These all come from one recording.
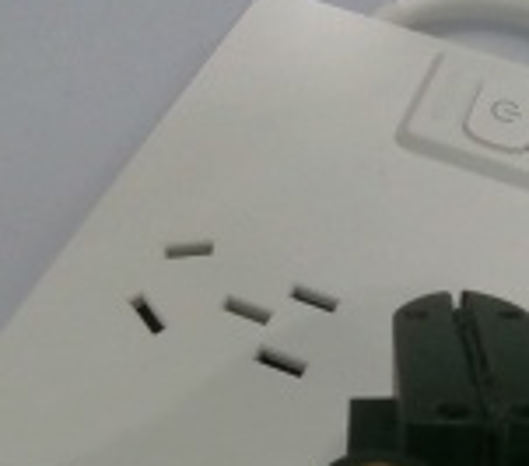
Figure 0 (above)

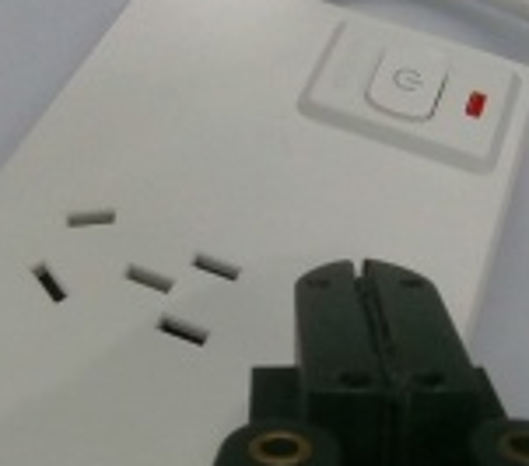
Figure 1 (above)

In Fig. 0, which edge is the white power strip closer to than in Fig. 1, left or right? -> right
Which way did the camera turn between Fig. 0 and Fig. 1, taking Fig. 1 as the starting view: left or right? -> left
